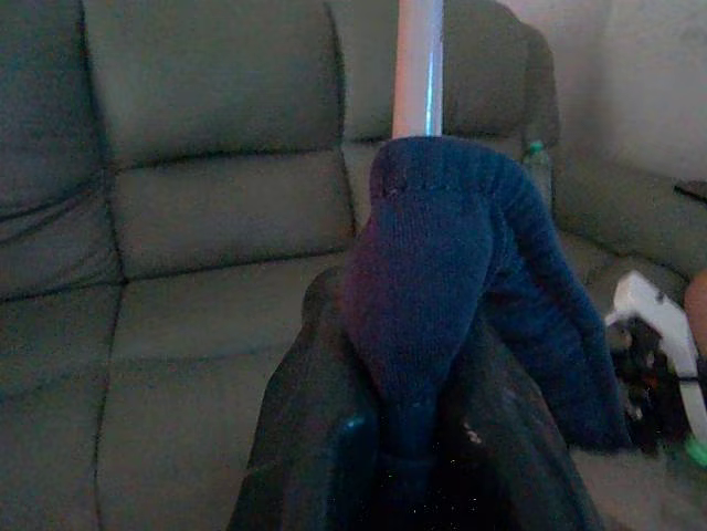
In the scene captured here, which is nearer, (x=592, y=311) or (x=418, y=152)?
(x=418, y=152)

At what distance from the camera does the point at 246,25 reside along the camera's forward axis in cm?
86.0

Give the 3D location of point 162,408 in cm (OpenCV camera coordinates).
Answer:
(-25.3, 18.4, 57.3)

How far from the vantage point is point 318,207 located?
3.098ft

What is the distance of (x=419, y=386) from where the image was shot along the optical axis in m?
0.060

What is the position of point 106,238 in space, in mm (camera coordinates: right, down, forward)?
(-476, -53, 838)

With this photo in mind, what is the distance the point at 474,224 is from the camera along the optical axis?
0.066 m

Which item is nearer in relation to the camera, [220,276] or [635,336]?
[635,336]

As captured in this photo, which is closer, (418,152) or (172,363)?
(418,152)

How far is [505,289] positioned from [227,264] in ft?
2.810

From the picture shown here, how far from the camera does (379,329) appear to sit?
0.061 meters

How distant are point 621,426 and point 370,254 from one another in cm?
8.7

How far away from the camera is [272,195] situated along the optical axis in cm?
91.3

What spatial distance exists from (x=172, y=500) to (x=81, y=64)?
743mm

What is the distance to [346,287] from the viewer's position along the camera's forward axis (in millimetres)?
68

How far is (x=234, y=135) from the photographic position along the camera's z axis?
2.912 ft

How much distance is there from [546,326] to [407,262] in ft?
0.169

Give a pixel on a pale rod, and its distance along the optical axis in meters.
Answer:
(418, 66), 0.087 meters
